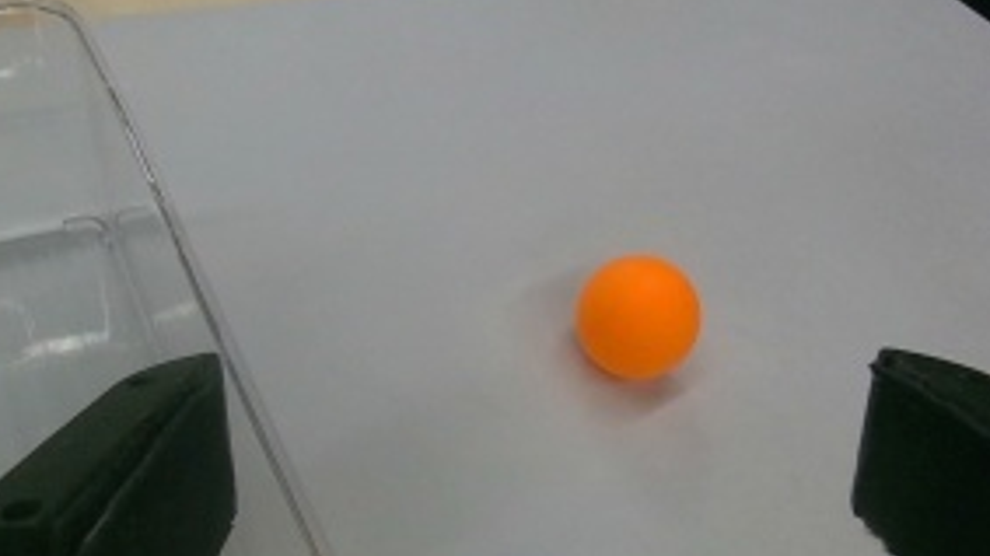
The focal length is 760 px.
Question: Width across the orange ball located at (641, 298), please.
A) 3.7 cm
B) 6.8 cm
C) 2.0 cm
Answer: A

